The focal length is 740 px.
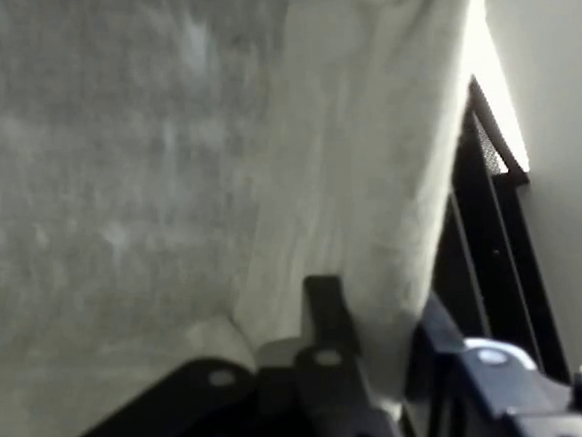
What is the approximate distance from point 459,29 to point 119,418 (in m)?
0.082

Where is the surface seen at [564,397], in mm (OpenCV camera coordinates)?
(42, 28, 117)

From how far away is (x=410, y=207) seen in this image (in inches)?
5.46

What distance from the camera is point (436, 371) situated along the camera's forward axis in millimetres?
135

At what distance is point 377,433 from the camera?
98mm

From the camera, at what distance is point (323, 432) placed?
0.322 feet

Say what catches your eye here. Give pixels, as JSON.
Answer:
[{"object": "brown basket", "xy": [21, 191]}]

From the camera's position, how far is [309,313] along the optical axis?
152 millimetres

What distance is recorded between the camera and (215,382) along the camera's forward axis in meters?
0.115

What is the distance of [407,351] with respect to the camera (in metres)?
0.149

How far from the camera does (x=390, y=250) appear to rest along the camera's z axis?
0.467 ft

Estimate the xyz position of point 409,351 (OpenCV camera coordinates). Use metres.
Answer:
(0.023, 0.026, 0.148)

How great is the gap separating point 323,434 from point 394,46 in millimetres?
68
